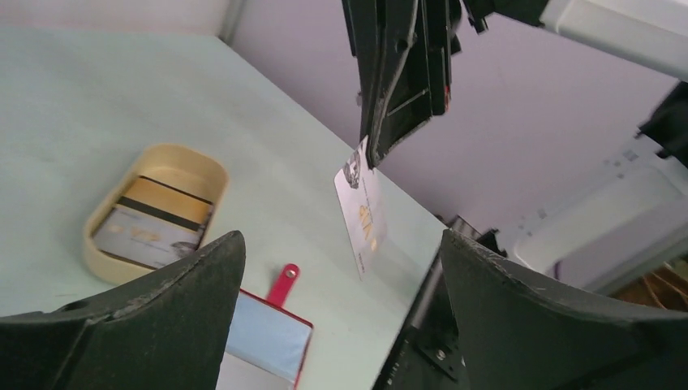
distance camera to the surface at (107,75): 532 mm.
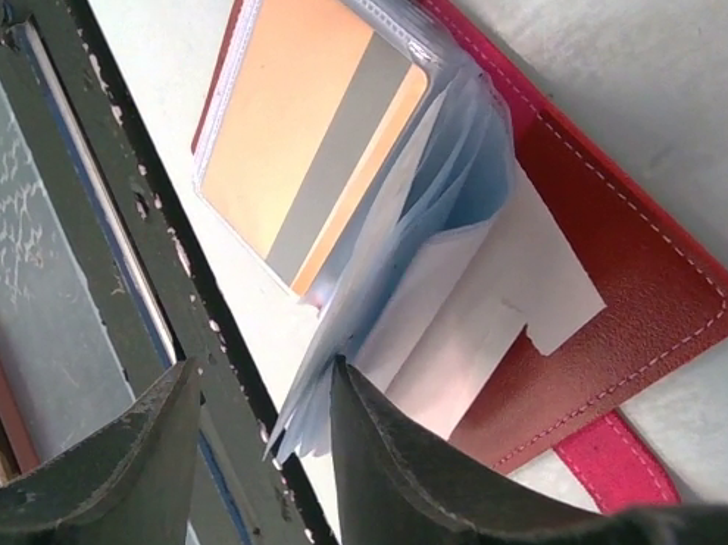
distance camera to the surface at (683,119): 132 mm.
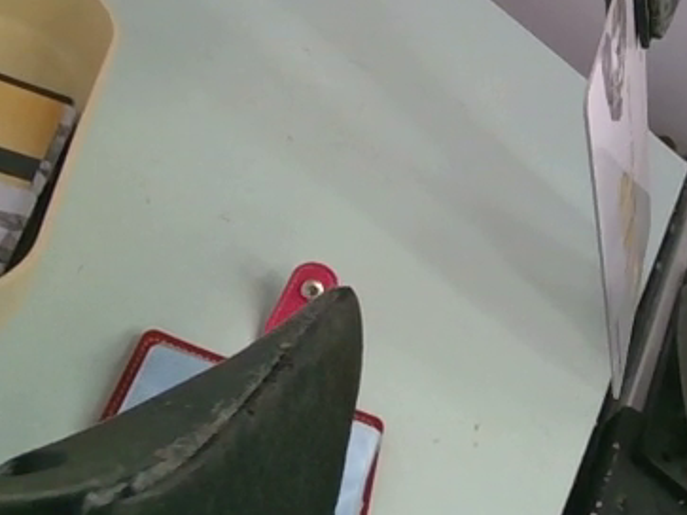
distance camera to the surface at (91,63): 387 mm.
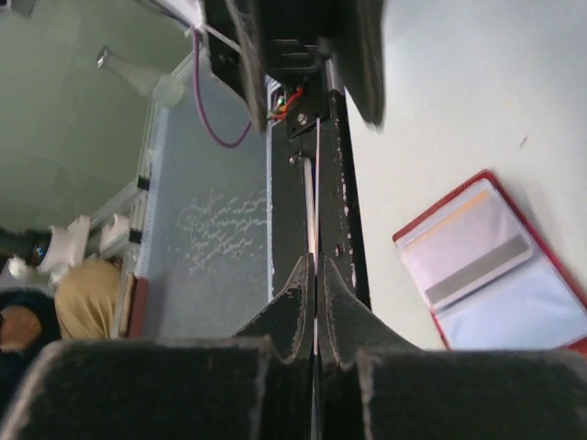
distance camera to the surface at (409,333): 334 mm.
